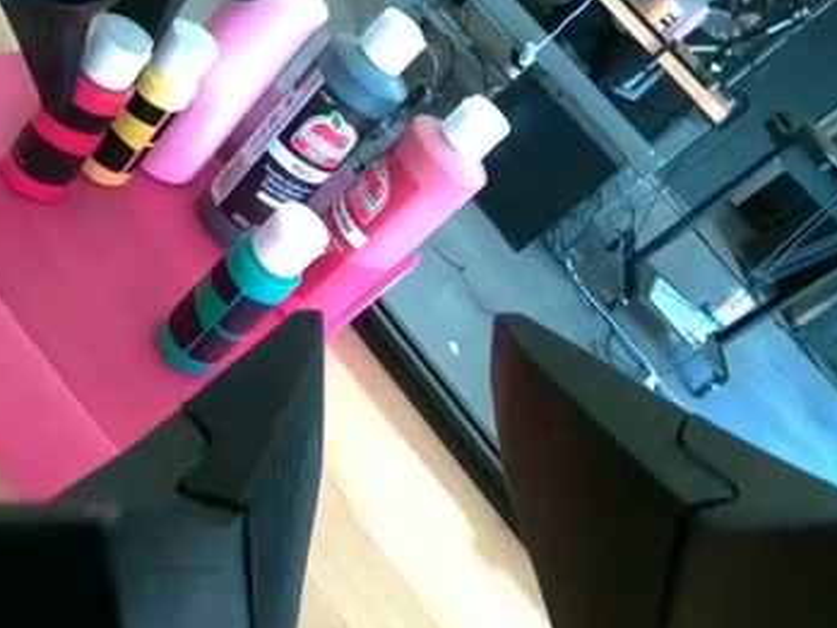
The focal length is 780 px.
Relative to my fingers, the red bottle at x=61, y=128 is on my left.
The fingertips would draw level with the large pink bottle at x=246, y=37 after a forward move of 311mm.
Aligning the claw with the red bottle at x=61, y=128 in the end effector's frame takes 140mm left and 34mm down.
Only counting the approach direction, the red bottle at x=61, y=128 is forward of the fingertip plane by 253mm.
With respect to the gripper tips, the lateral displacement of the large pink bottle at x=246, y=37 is 61mm left.
